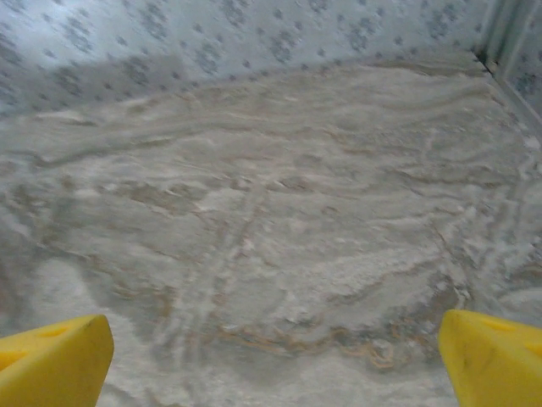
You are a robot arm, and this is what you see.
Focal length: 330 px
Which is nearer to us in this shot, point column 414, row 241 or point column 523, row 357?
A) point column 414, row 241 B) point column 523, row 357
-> B)
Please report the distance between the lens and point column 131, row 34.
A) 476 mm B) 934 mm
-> A)
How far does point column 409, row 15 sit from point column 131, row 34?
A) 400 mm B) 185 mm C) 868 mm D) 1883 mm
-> A)
